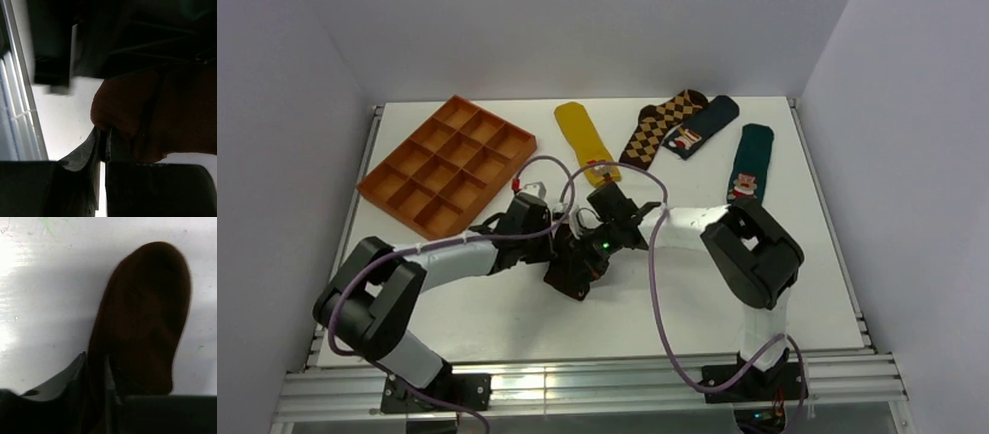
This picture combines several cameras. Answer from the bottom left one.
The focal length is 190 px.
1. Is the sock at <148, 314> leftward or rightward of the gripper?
It's right for the sock at <148, 314>.
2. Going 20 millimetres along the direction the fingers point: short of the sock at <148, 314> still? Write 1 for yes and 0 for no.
1
